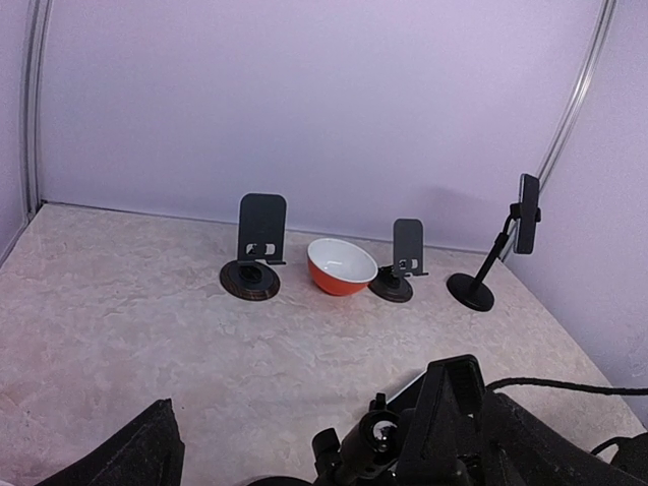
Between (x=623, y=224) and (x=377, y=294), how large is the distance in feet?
2.069

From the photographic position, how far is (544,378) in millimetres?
532

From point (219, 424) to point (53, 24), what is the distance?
64.5cm

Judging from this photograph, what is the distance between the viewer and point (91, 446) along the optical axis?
24.9 cm

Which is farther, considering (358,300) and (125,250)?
(358,300)

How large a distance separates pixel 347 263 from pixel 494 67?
1.779ft

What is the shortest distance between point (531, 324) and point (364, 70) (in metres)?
0.627

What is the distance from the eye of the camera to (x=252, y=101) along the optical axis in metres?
0.582

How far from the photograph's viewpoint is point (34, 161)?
48.1 centimetres

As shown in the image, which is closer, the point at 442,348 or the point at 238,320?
the point at 238,320

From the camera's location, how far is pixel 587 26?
2.140 feet

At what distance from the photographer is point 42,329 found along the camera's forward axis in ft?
1.075

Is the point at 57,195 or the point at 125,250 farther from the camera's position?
the point at 57,195

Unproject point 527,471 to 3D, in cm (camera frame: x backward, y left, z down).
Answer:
(-6.4, -4.9, 5.5)

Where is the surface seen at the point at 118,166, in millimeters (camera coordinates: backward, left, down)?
(-566, 371, -139)

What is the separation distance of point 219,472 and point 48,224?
19.11 inches

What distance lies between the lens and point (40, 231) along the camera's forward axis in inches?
18.20

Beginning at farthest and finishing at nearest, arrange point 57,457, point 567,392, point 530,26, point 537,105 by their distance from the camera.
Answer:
1. point 537,105
2. point 530,26
3. point 567,392
4. point 57,457

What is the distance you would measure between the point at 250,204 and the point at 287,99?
0.777 feet

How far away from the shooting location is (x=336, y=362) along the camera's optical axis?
454mm

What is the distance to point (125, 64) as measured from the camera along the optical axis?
47.9 cm

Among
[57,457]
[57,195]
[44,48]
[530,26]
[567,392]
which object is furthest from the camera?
[530,26]

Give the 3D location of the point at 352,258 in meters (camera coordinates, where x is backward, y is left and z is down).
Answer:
(-0.616, -0.049, 0.027)
